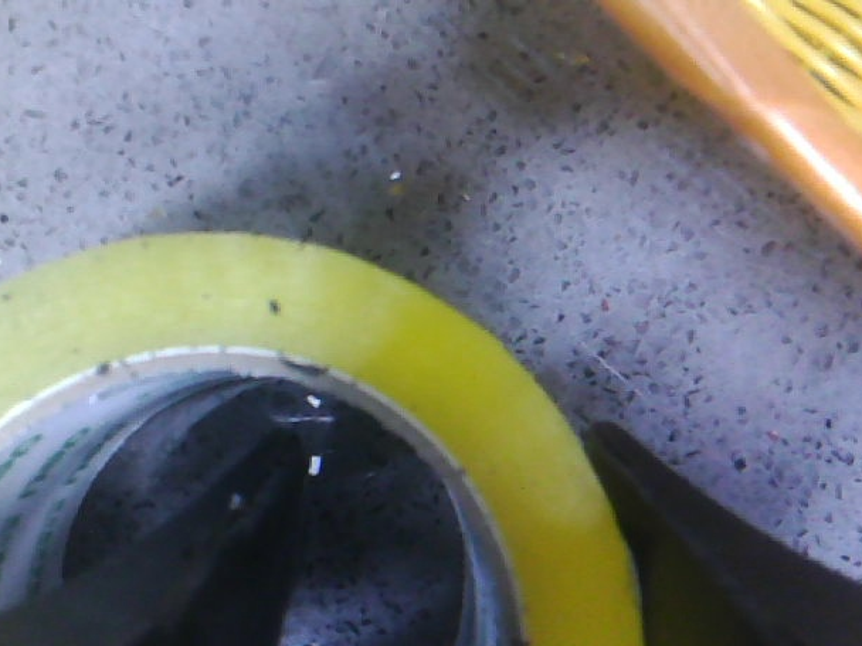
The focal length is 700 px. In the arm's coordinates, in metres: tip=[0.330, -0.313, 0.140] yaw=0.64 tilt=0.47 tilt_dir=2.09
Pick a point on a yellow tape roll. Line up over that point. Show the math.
Yellow tape roll: pixel (129, 298)
Where the gripper would land: (437, 510)
Gap right in the picture ≈ -0.041 m
Gap up in the picture ≈ 0.029 m
Picture right, in the arm's axes = (cos(yaw), sin(yaw)) = (cos(0.64), sin(0.64)) = (0.802, 0.597)
Picture up, in the arm's axes = (-sin(yaw), cos(yaw)) = (-0.597, 0.802)
Move = gap right × picture right + gap up × picture up = -0.041 × (0.802, 0.597) + 0.029 × (-0.597, 0.802) = (-0.050, -0.001) m
New position = tip + move = (0.330, -0.313) + (-0.050, -0.001) = (0.280, -0.314) m
Length of the move = √((-0.050)² + (-0.001)²) = 0.050 m
Lined up already (within 0.02 m)? 0.050 ≥ 0.02, so no
